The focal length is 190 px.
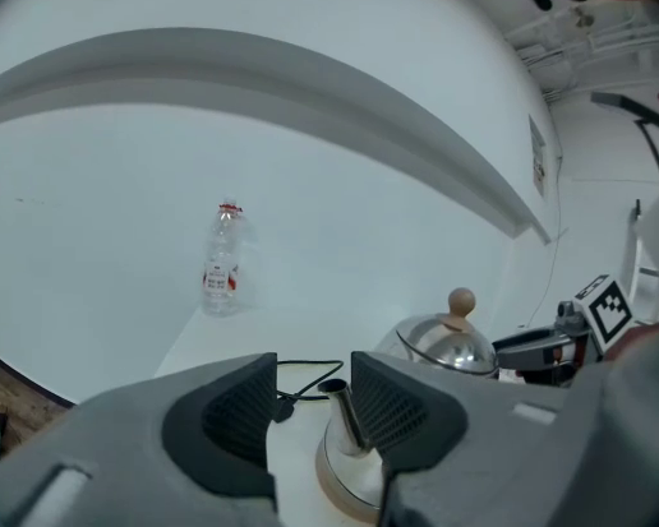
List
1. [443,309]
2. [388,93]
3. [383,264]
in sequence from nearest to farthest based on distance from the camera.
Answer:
[388,93] → [383,264] → [443,309]

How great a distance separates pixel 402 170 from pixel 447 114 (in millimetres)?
262

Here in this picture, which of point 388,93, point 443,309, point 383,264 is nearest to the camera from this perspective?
point 388,93

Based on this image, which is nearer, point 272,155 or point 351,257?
point 272,155

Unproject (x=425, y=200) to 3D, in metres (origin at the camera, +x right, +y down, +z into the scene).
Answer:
(0.394, -0.255, 0.728)

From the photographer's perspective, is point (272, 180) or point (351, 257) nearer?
point (272, 180)

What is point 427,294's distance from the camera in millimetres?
827

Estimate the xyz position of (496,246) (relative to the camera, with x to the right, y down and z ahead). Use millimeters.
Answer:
(1056, -107, 1016)

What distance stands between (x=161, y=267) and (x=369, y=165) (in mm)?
728

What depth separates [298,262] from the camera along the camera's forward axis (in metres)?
0.588

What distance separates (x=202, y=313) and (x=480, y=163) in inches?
46.06

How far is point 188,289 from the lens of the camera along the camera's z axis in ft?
1.570

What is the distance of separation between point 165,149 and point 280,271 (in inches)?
19.45

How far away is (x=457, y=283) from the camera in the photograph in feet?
2.972

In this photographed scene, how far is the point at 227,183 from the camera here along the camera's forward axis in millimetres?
472

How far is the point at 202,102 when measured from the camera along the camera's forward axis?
0.392 meters

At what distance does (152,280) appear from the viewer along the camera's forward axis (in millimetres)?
434

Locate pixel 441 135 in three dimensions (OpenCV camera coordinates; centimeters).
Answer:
(41.8, -47.3, 58.9)

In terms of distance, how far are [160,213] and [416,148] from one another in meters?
0.911

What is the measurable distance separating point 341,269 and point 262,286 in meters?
0.263

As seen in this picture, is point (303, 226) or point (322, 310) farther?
point (322, 310)

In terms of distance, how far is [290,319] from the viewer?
0.556 m

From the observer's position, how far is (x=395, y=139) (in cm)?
63.0
